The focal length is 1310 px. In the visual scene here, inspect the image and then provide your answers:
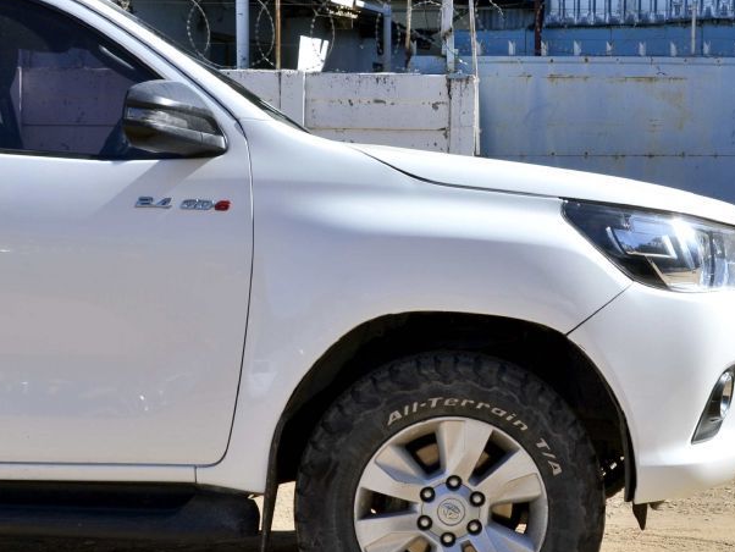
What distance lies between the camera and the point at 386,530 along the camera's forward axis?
148 inches

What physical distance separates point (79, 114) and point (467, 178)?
1160 millimetres

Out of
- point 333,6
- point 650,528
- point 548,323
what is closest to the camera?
point 548,323

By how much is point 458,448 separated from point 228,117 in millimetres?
1177

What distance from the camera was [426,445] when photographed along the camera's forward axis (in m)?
3.85

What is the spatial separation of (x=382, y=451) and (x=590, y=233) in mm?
867

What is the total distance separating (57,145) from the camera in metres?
3.88

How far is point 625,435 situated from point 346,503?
831 mm

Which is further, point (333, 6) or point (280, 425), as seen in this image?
point (333, 6)

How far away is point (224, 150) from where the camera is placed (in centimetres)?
382

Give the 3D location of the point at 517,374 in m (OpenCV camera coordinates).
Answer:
(0.43, 0.28, 3.78)

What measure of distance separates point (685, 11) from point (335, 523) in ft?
44.3

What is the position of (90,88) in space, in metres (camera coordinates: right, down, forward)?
(-0.82, -0.56, 3.93)

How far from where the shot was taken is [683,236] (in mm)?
3863

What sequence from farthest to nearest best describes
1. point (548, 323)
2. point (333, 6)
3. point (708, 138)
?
point (333, 6), point (708, 138), point (548, 323)

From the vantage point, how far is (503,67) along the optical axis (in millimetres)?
9976

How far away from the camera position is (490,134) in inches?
394

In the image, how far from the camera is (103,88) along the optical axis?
12.9 ft

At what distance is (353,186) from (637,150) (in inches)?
260

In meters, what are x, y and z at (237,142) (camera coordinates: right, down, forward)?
(-0.38, -0.39, 3.84)

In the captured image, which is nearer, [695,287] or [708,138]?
[695,287]

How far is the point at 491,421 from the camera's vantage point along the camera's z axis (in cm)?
376

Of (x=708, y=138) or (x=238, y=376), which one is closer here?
(x=238, y=376)
